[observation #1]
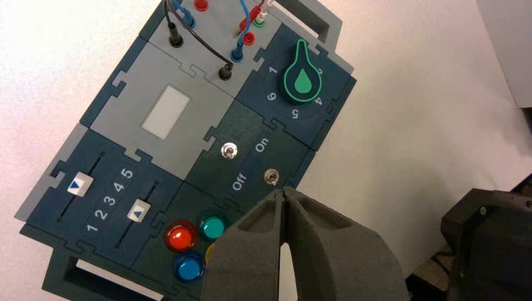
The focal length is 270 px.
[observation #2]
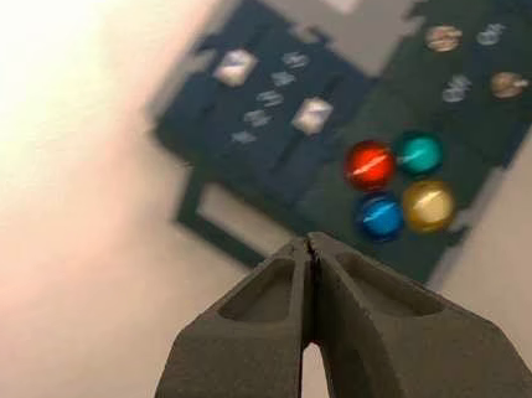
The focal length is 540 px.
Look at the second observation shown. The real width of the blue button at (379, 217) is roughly 0.026 m.
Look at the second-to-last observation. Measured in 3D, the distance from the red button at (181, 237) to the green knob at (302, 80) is 0.196 m.
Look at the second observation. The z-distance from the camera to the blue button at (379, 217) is 0.329 m.
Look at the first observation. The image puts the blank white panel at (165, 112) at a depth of 0.265 m.
